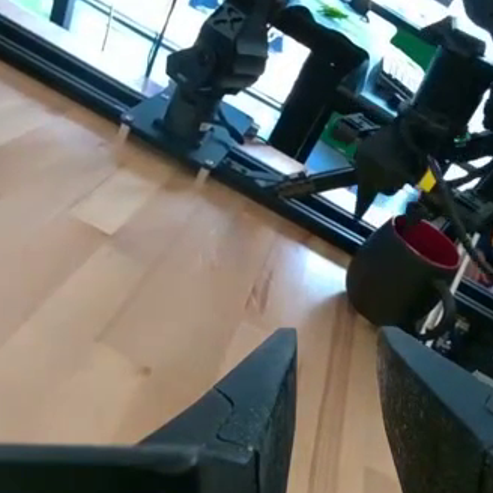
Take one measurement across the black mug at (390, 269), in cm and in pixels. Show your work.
Physical size: about 10.7 cm
Edge pixels: (354, 258), (448, 288)
Size in pixels = sqrt((448 - 354)^2 + (288 - 258)^2) = 99 px
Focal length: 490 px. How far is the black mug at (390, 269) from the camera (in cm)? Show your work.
Depth = focal length * physical size / size in pixels = 490 * 10.7 / 99 = 53.0 cm
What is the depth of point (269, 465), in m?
0.066
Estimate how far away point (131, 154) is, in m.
0.576
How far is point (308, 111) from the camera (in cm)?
107.2
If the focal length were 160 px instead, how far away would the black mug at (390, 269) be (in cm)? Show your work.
Depth = focal length * physical size / size in pixels = 160 * 10.7 / 99 = 17.3 cm
